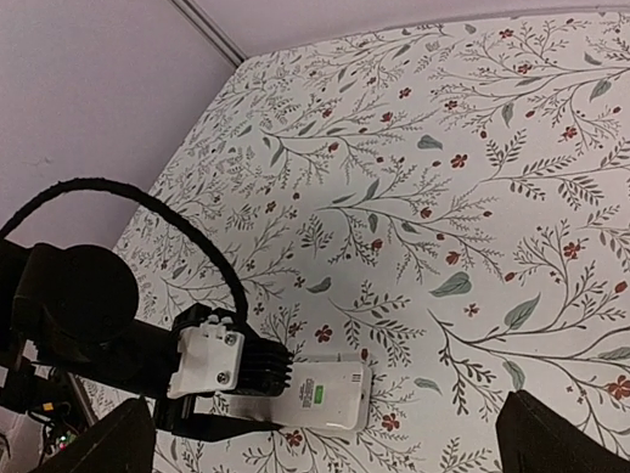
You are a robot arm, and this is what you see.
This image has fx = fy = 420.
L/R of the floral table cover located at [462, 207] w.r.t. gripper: right
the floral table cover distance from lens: 343 millimetres
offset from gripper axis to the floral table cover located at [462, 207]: right by 122 millimetres, down by 53 millimetres
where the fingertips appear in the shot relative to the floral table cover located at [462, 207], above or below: below
